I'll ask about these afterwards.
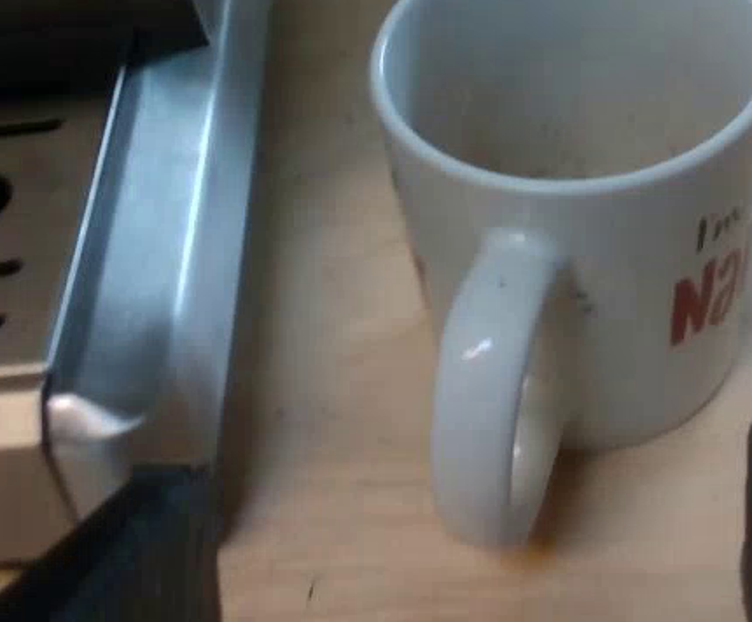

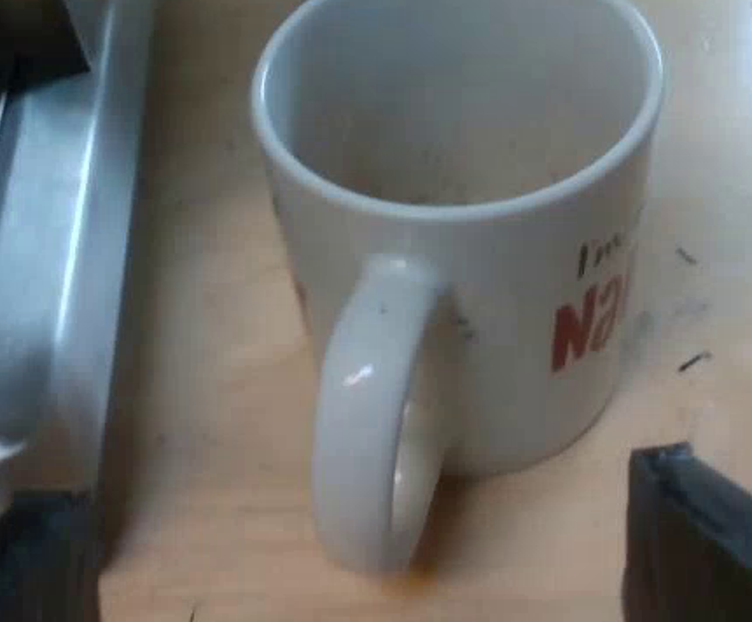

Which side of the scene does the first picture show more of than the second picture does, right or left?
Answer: left
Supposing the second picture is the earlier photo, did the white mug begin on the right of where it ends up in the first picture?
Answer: no
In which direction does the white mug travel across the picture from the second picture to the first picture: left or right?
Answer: right
